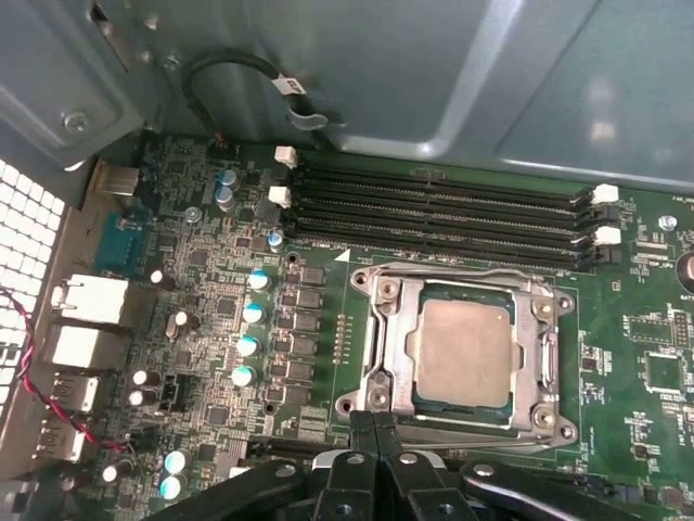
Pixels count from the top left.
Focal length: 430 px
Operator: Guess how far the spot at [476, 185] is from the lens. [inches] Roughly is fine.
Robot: 8 in.
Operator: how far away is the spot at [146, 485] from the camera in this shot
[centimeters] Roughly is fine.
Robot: 17 cm.
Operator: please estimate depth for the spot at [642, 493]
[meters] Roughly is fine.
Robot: 0.18 m.
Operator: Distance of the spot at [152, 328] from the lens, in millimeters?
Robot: 188 mm.
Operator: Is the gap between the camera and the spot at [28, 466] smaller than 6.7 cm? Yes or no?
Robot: No.
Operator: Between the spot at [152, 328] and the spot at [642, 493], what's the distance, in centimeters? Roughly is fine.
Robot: 22 cm.
